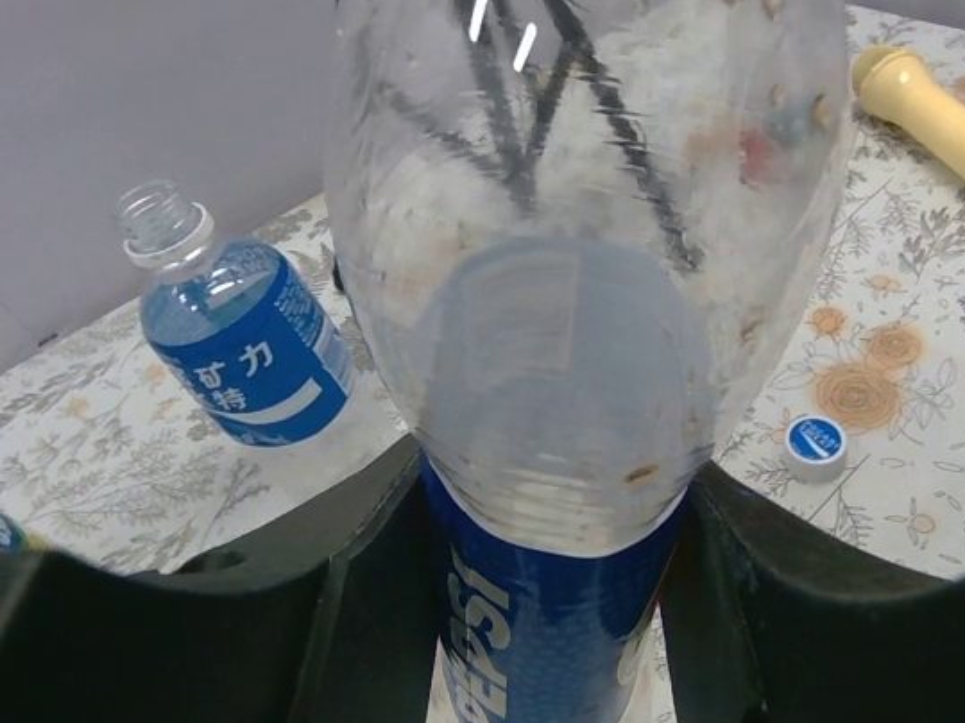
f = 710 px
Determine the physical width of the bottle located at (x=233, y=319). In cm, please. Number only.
5.9
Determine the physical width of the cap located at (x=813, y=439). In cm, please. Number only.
2.9
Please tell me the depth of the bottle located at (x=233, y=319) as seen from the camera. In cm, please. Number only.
26.0
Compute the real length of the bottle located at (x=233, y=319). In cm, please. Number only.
11.7
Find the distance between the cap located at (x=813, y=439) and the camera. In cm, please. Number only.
34.4
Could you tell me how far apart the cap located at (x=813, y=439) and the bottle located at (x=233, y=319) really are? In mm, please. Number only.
266
